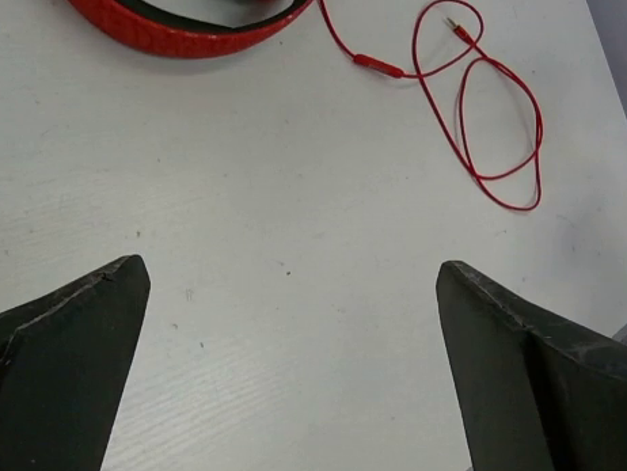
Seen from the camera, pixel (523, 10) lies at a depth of fifty-eight centimetres.
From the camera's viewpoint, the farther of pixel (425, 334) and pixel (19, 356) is pixel (425, 334).
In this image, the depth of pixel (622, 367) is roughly seven centimetres.
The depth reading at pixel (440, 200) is forty-five centimetres.
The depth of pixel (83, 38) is thirty centimetres.
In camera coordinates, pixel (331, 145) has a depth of thirty-nine centimetres.
